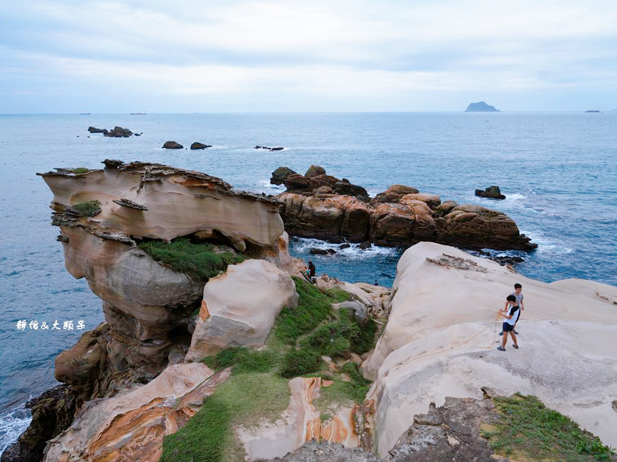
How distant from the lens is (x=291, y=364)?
44.8 feet

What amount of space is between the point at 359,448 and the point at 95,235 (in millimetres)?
12419

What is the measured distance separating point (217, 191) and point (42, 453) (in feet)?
44.5

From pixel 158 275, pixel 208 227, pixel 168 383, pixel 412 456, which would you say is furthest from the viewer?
pixel 208 227

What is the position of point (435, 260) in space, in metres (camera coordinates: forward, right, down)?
(20.79, 6.47, 1.49)

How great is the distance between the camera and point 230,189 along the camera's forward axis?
1833cm

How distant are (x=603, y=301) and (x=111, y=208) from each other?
22225 mm

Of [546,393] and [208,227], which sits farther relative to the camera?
[208,227]

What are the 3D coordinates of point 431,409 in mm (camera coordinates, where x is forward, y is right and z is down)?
(9357, 2819, 4103)

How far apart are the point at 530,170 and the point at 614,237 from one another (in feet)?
130

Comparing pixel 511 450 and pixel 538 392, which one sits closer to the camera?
pixel 511 450

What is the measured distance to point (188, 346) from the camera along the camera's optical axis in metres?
17.5

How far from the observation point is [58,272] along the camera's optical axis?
33312mm

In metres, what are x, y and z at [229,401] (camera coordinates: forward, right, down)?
(11.36, -2.23, 4.84)

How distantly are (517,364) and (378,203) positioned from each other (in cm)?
3382

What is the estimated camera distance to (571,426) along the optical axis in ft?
28.6

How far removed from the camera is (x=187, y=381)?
12.7 metres

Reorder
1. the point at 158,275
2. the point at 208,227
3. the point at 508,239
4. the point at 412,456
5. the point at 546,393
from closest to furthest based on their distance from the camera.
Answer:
the point at 412,456, the point at 546,393, the point at 158,275, the point at 208,227, the point at 508,239

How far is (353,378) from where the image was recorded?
14.0 m

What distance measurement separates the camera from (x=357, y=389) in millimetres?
12982

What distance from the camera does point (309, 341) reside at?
15.1m

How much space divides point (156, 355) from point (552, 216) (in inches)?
1955

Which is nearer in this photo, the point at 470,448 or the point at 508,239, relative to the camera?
the point at 470,448
